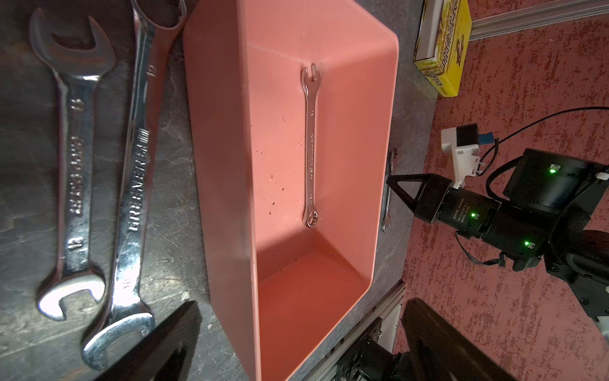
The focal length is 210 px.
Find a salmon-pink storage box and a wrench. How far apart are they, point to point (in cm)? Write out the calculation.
Salmon-pink storage box: pixel (290, 275), depth ~ 25.1 cm
Wrench: pixel (125, 315), depth ~ 14.3 cm
Difference in the image plane ~ 10.6 cm
Depth difference = 25.1 - 14.3 = 10.8 cm
Distance = sqrt(difference in the image plane**2 + depth difference**2) = sqrt(10.6**2 + 10.8**2) = 15.1 cm
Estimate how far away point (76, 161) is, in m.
0.114
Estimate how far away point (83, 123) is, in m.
0.114
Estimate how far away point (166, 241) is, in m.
0.158
